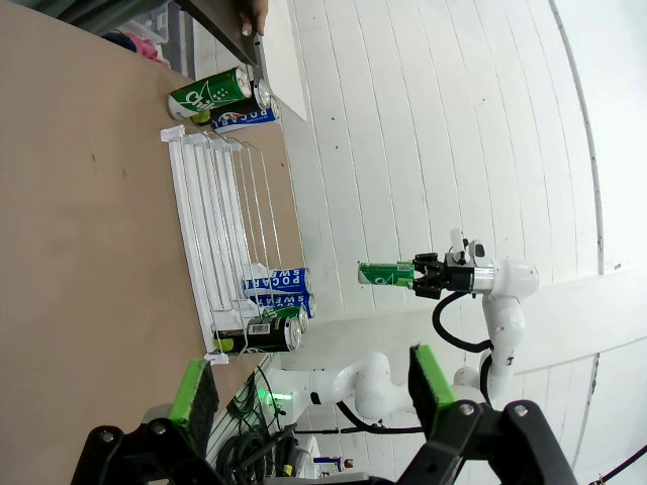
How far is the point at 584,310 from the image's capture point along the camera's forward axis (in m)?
1.855

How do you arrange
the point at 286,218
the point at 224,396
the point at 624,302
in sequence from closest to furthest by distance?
the point at 224,396, the point at 286,218, the point at 624,302

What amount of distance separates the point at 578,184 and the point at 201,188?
2163 mm

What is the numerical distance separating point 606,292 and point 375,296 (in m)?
1.517

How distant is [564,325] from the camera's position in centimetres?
188.7

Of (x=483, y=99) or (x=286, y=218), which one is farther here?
(x=483, y=99)

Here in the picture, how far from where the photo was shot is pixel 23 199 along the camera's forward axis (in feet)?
0.854

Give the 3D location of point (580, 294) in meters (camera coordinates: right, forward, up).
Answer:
(1.595, 1.853, -0.295)

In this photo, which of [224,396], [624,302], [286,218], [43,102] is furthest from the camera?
[624,302]

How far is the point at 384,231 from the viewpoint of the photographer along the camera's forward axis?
2.061 m

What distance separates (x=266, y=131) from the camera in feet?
3.313

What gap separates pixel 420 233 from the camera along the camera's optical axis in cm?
202.5

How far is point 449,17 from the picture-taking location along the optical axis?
1.821m

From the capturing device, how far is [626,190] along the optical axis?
5.746 feet

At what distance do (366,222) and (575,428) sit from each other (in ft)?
7.125

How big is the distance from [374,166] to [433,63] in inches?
28.32

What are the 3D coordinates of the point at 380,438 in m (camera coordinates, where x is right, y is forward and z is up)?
(0.399, 2.237, -1.297)

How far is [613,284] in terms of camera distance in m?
1.803

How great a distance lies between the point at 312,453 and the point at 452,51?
7.135ft

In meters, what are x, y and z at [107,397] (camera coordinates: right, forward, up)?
(-0.237, 0.334, -0.167)

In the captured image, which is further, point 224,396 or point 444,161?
point 444,161

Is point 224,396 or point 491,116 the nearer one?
point 224,396

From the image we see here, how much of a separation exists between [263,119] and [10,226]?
1.667 feet
